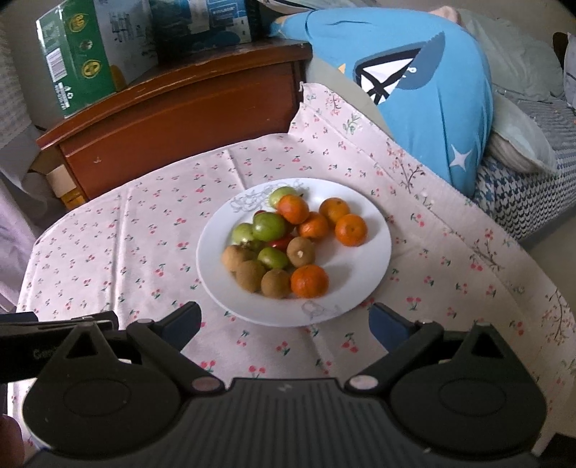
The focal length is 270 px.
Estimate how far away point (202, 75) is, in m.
0.34
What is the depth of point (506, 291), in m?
0.19
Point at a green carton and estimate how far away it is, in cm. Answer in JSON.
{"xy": [112, 43], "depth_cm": 27.2}
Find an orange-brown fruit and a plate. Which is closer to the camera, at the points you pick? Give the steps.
Orange-brown fruit: at (309, 282), depth ≈ 22.7 cm
Plate: at (355, 270), depth ≈ 25.4 cm
Comparison: 22.7 < 25.4
Closer: orange-brown fruit
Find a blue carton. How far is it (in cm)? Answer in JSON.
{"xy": [187, 26], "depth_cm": 44.4}
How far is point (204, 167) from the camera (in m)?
0.43
